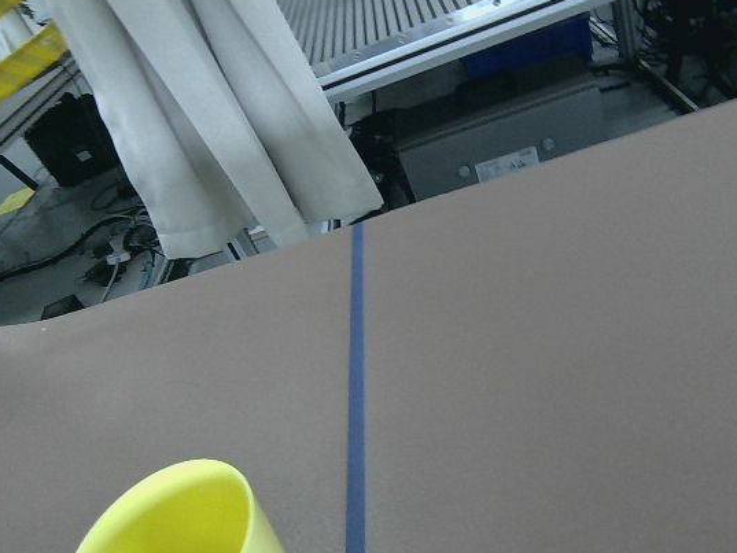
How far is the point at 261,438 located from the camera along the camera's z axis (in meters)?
0.392

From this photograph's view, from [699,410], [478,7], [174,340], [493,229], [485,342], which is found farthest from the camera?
[478,7]

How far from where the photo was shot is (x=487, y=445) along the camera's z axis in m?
0.329

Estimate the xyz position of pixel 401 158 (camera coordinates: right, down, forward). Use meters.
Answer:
(0.074, -0.266, 1.435)

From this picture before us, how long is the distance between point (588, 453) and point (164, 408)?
0.287 m

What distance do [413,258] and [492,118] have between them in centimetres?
99.1

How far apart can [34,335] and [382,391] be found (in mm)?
383

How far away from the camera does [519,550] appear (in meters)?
0.280

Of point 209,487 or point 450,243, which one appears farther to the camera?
point 450,243

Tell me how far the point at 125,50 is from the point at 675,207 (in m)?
0.847

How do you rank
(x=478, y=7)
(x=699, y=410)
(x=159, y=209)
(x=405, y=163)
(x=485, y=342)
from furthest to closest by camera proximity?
(x=405, y=163) > (x=159, y=209) > (x=478, y=7) > (x=485, y=342) > (x=699, y=410)

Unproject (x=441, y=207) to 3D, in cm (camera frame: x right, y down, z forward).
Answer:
(6.0, -5.7, 52.4)

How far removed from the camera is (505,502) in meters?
0.300

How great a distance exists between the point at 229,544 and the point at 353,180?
861 millimetres

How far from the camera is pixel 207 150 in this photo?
42.45 inches

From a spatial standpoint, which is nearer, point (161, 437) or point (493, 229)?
point (161, 437)

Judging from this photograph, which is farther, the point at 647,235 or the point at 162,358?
the point at 162,358

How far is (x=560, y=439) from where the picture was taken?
1.034ft

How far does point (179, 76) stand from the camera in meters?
0.951

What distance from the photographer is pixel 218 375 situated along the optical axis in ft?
1.496

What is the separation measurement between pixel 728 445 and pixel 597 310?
0.110 metres

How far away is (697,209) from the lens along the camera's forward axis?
1.350 feet

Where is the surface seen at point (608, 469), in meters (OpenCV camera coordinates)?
(0.111, 0.089, 0.293)
